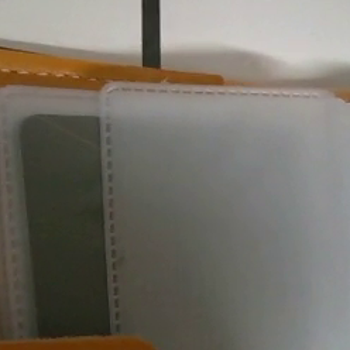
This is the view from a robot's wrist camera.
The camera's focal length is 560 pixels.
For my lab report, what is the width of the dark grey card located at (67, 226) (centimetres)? 1.1 cm
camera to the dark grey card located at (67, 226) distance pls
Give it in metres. 0.088 m
